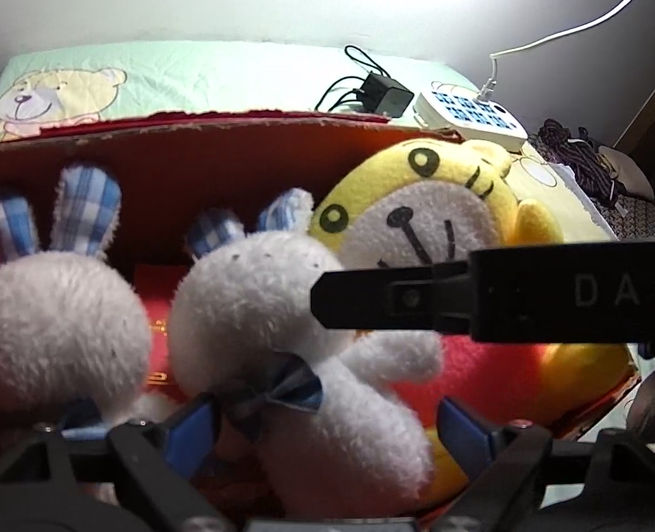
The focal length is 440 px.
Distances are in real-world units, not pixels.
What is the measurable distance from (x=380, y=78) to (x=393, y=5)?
248 mm

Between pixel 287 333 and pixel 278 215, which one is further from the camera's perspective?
pixel 278 215

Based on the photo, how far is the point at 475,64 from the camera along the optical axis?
0.796m

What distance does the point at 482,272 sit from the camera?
0.083 meters

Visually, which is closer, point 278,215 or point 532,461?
point 532,461

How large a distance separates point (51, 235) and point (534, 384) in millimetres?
218

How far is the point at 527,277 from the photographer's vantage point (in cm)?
7.7

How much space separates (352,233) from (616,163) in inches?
49.44

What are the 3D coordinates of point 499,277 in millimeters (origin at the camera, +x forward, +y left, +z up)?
(81, -34, -2)

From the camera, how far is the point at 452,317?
104 mm

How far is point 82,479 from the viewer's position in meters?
0.080

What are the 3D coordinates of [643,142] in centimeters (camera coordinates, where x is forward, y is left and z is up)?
(119.5, -110.7, 46.0)

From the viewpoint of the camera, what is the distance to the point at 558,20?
75.6 cm

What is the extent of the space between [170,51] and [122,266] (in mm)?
414

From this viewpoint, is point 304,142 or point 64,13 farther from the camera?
point 64,13

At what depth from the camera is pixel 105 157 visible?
0.174 meters

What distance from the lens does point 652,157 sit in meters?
1.295

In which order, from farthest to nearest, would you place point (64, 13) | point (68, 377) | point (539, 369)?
1. point (64, 13)
2. point (539, 369)
3. point (68, 377)

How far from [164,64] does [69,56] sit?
134 mm

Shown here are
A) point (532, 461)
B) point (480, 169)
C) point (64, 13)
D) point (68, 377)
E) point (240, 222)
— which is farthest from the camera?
point (64, 13)

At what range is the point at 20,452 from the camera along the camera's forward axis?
7.1 cm

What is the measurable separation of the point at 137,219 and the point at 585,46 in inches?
43.83

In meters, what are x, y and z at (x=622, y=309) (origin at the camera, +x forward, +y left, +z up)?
(0.062, -0.051, -0.007)
